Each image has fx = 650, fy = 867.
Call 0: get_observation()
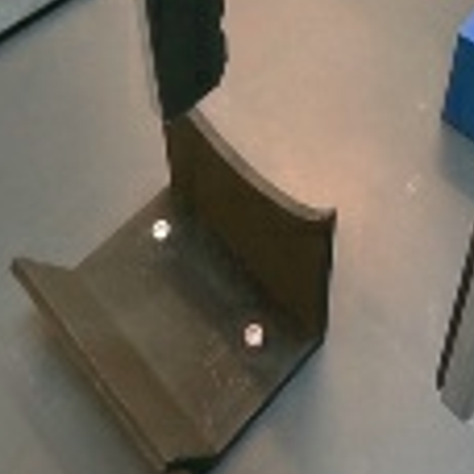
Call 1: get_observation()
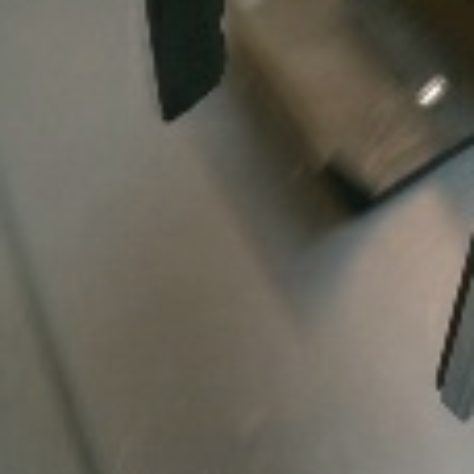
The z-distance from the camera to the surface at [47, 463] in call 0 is 0.314 m.
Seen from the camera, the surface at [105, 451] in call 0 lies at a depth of 0.315 m.
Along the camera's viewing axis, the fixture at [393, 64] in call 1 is 0.323 m out.
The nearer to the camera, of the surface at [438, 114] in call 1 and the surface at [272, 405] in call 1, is the surface at [272, 405] in call 1.
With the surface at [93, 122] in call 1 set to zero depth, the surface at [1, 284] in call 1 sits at -0.067 m.
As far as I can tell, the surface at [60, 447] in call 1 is 0.230 m from the camera.
